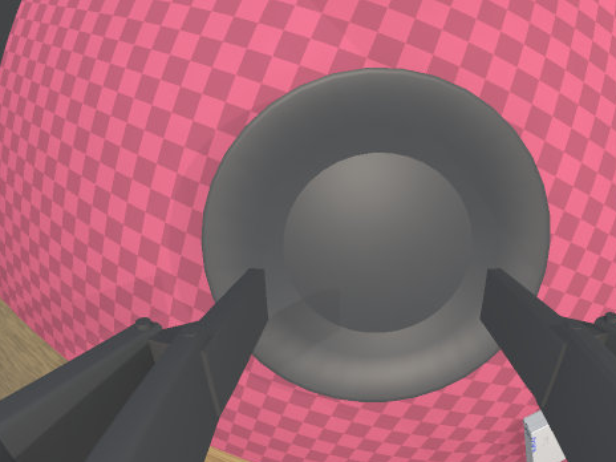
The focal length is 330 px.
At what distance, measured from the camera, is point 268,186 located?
0.170 meters

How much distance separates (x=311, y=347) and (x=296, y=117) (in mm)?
131

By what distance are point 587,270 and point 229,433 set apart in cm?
30.6

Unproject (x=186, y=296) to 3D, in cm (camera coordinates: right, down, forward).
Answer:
(-8.2, 4.5, 20.9)

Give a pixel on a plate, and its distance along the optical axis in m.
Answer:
[376,230], 0.175 m

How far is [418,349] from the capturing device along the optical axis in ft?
0.603

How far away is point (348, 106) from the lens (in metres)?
0.148

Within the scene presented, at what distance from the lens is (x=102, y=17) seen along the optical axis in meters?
0.169

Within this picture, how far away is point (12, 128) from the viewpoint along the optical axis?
0.205 meters

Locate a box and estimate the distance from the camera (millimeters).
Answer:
(540, 444), 187 millimeters

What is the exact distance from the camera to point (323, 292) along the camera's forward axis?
189 mm

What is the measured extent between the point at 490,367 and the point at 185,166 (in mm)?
242

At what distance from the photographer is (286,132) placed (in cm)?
15.5

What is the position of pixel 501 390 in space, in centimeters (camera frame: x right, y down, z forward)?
(14.0, 12.7, 19.8)

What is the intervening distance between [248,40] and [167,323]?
195 mm

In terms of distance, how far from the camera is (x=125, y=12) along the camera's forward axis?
166 mm
